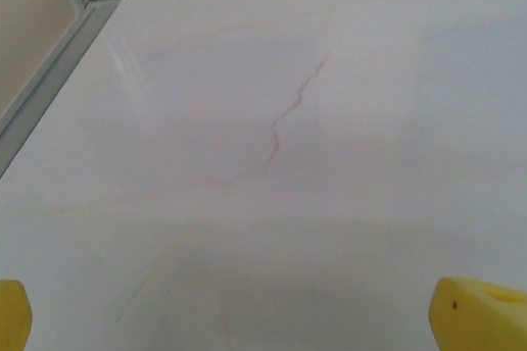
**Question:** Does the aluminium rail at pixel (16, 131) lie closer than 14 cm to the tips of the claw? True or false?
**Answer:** False.

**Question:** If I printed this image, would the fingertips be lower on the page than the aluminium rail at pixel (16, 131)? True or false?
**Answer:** True.

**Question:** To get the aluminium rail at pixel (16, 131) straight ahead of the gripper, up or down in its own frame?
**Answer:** Down.

